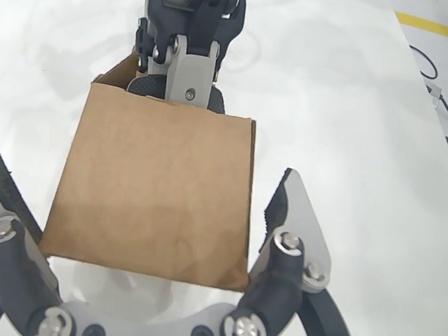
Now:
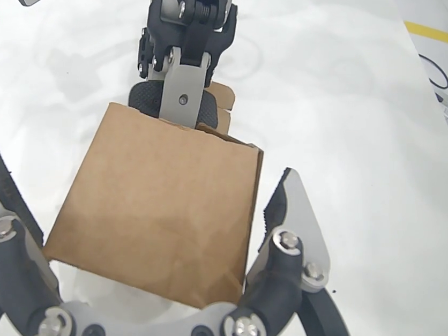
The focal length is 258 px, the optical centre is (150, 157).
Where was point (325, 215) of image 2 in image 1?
[323, 211]
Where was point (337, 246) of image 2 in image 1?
[336, 241]
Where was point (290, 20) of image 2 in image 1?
[286, 11]
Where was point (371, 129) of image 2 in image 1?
[367, 122]
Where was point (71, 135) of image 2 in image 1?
[64, 134]
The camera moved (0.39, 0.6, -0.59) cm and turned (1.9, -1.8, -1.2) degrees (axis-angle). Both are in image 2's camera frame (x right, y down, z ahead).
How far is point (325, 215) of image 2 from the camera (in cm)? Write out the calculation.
In image 1: (323, 211)
Lens distortion: too large to triangulate
Estimated depth ≈ 20.3 cm
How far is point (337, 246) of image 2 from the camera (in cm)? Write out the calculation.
In image 1: (336, 241)
Lens distortion: too large to triangulate
Estimated depth ≈ 19.3 cm
